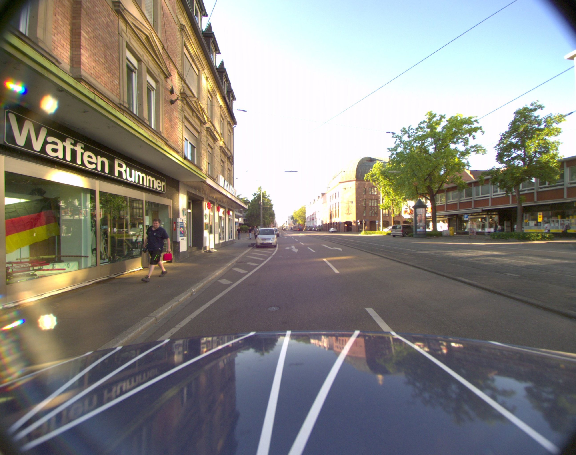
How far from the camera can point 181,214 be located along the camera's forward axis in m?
9.63

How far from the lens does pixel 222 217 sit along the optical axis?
1674 cm

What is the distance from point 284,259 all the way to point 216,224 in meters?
6.95

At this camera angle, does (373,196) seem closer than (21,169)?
No

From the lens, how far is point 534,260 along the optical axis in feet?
28.0

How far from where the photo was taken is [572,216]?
21.0 metres

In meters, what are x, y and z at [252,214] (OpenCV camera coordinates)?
(-11.20, -4.63, 62.24)

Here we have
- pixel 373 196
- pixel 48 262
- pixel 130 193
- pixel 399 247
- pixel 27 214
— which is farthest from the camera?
pixel 373 196

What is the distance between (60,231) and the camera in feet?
15.7

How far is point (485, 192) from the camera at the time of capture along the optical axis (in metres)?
27.8

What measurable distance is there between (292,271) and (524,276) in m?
7.05

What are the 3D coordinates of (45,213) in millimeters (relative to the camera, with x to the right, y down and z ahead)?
(-5684, -377, 4725)

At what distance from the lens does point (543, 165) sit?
63.7ft

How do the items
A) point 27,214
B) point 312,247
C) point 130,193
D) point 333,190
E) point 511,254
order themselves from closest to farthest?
point 27,214, point 130,193, point 511,254, point 312,247, point 333,190

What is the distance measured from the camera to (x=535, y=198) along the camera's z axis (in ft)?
73.2

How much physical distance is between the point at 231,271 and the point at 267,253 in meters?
5.47

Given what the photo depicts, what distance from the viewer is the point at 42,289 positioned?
3896 millimetres

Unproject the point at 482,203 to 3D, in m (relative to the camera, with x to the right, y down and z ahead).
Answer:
(26.77, -3.60, 28.00)

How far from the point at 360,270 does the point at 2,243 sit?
29.7ft

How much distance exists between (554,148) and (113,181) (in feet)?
103

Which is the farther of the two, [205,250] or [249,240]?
[249,240]

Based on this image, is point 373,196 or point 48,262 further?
point 373,196

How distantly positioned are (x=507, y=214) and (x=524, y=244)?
17.5 metres
